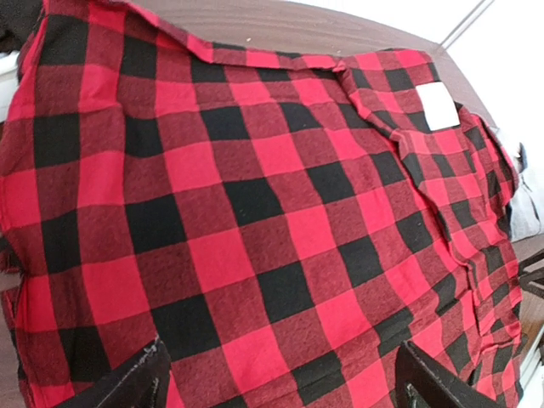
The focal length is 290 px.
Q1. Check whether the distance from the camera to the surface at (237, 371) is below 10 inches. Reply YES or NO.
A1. YES

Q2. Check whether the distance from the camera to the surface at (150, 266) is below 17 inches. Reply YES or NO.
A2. YES

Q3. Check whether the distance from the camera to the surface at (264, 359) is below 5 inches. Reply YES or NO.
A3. NO

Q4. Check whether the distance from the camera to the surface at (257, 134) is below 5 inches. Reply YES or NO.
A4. NO

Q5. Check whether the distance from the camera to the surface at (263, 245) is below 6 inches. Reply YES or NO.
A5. NO

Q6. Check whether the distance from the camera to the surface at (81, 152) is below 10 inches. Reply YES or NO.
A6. YES

